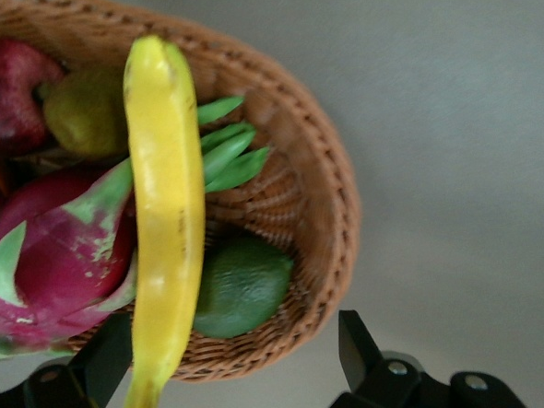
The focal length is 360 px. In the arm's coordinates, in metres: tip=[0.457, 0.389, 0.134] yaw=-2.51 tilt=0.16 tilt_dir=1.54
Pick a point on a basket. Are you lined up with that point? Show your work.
Basket: pixel (300, 204)
Spot straight below the gripper: (253, 246)
Offset right in the image ≈ 0.031 m
Offset up in the image ≈ 0.019 m
Image right, in the arm's axes = (cos(yaw), sin(yaw)) = (cos(-2.51), sin(-2.51)) = (-0.807, -0.590)
Image up, in the arm's axes = (-sin(yaw), cos(yaw)) = (0.590, -0.807)
Move = offset right × image right + offset up × image up = 0.031 × (-0.807, -0.590) + 0.019 × (0.590, -0.807) = (-0.014, -0.034) m
New position = tip + move = (0.457, 0.389) + (-0.014, -0.034) = (0.443, 0.355) m
Distance to move = √((-0.014)² + (-0.034)²) = 0.037 m
Lined up (within 0.02 m)? 0.037 ≥ 0.02, so no
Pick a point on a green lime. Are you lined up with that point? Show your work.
Green lime: pixel (247, 272)
Spot straight below the gripper: (253, 246)
Offset right in the image ≈ -0.003 m
Offset up in the image ≈ -0.013 m
Image right, in the arm's axes = (cos(yaw), sin(yaw)) = (cos(-2.51), sin(-2.51)) = (-0.807, -0.590)
Image up, in the arm's axes = (-sin(yaw), cos(yaw)) = (0.590, -0.807)
Move = offset right × image right + offset up × image up = -0.003 × (-0.807, -0.590) + (-0.013) × (0.590, -0.807) = (-0.005, 0.012) m
New position = tip + move = (0.457, 0.389) + (-0.005, 0.012) = (0.452, 0.401) m
Distance to move = √((-0.005)² + 0.012²) = 0.013 m
Lined up (within 0.02 m)? 0.013 < 0.02, so yes
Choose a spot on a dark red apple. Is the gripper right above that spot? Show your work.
Dark red apple: pixel (3, 69)
Spot straight below the gripper: (253, 246)
Offset right in the image ≈ -0.143 m
Offset up in the image ≈ 0.117 m
Image right, in the arm's axes = (cos(yaw), sin(yaw)) = (cos(-2.51), sin(-2.51)) = (-0.807, -0.590)
Image up, in the arm's axes = (-sin(yaw), cos(yaw)) = (0.590, -0.807)
Move = offset right × image right + offset up × image up = -0.143 × (-0.807, -0.590) + 0.117 × (0.590, -0.807) = (0.184, -0.010) m
New position = tip + move = (0.457, 0.389) + (0.184, -0.010) = (0.641, 0.379) m
Distance to move = √(0.184² + (-0.010)²) = 0.184 m
Lined up (within 0.02 m)? 0.184 ≥ 0.02, so no
